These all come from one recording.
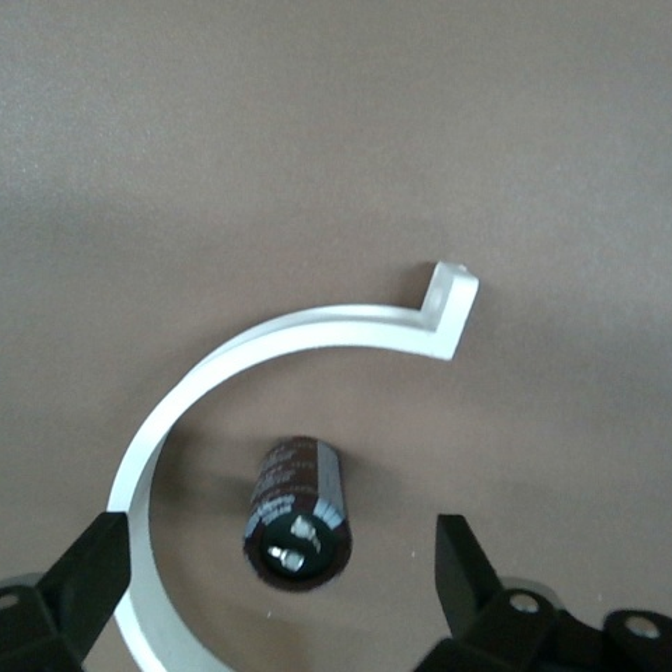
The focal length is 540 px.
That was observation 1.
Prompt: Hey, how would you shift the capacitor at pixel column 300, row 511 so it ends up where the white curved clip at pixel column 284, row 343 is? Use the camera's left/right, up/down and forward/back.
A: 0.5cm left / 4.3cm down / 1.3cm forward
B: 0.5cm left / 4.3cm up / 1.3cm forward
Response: B

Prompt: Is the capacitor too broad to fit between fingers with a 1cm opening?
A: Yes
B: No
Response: A

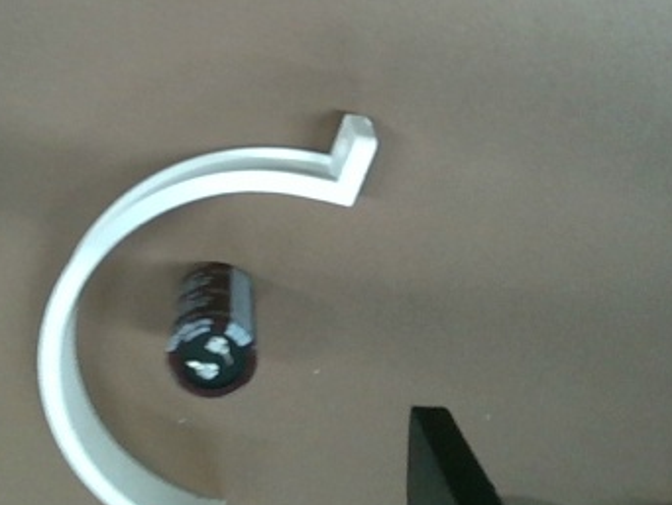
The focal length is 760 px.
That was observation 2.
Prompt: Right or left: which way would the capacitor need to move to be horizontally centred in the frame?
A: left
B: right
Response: B

